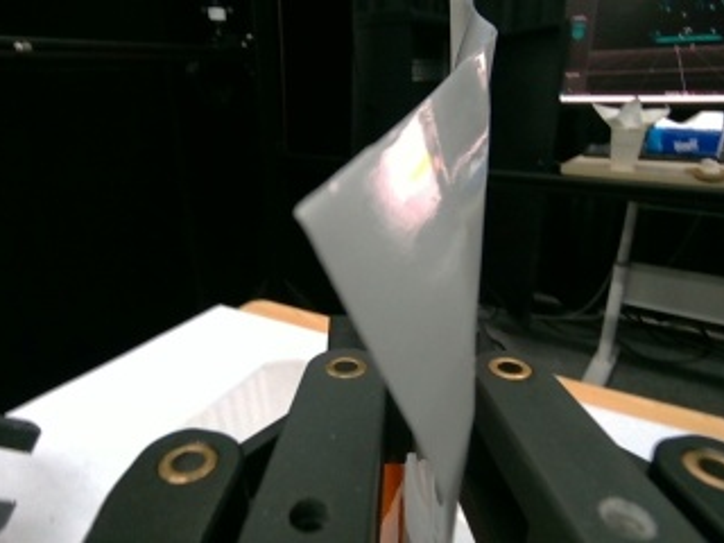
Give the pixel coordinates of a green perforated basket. not in frame
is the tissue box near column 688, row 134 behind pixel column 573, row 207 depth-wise no
